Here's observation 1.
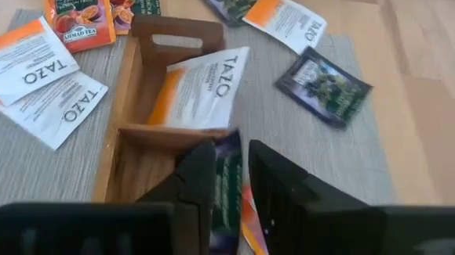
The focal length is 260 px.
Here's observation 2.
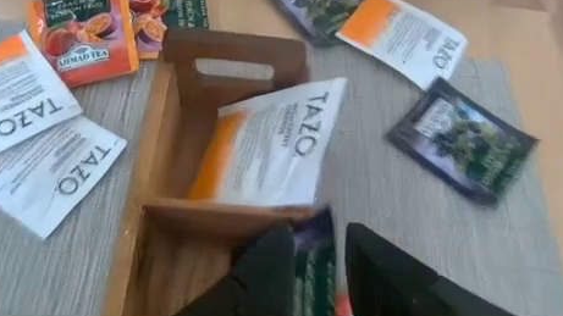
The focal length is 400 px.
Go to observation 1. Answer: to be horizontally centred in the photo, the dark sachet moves left.
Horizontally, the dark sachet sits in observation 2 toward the right.
